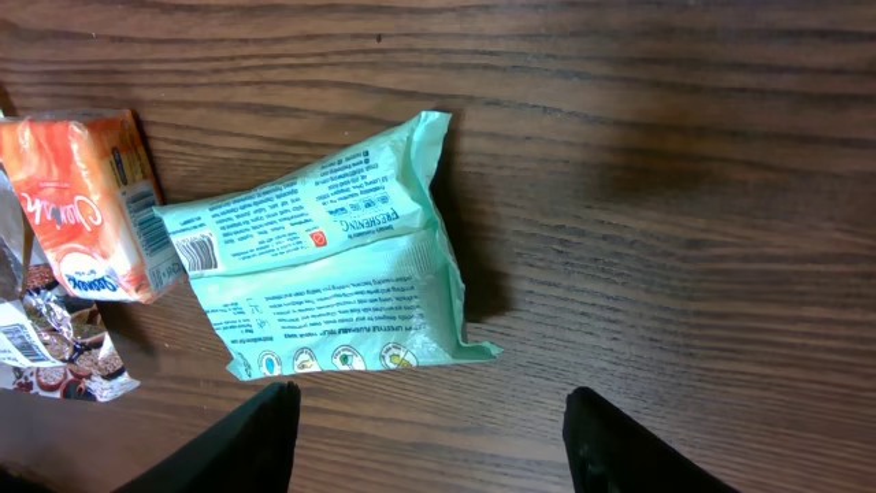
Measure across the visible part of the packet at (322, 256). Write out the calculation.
True size ≈ 6.7 cm
Edge pixels: (304, 168), (347, 369)
Size in pixels = √((347 - 304)² + (369 - 168)²) = 206 px
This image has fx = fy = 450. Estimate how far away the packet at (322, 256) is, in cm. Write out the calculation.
Depth = focal length × true size / size in pixels = 450 × 6.7 / 206 = 14.6 cm
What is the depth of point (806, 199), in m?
0.109
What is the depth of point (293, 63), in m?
0.140
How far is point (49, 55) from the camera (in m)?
0.174
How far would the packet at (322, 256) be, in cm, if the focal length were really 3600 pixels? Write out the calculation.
Depth = focal length × true size / size in pixels = 3600 × 6.7 / 206 = 117.1 cm
